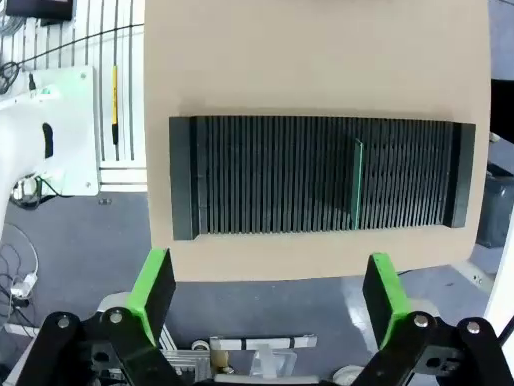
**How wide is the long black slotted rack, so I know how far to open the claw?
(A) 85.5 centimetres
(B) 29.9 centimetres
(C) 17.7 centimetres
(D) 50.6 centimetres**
(C)

